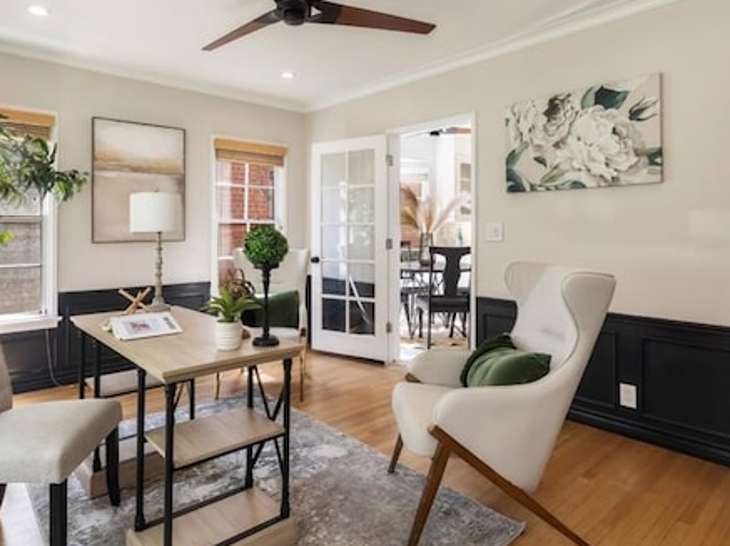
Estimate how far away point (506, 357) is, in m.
1.903
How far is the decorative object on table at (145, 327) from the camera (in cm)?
201.8
